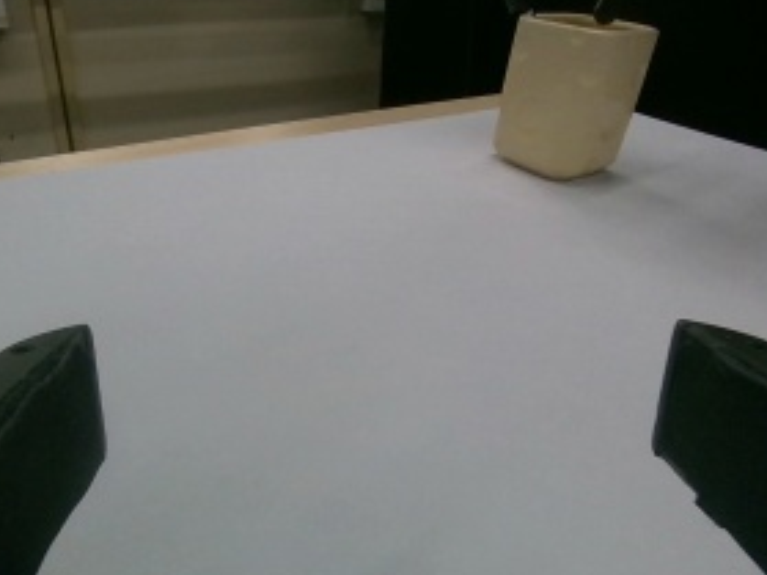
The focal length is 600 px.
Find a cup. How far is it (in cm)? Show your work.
Location: (578, 61)
Opposite edges: (507, 81), (633, 109)
Span in the image = sqrt((633 - 507)**2 + (109 - 81)**2) = 129 px
Real span ~ 9.6 cm
Depth = focal length * real span / span in the image = 600 * 9.6 / 129 = 44.7 cm
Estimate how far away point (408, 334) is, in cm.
28.0
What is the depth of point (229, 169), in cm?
43.9
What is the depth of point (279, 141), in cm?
49.5
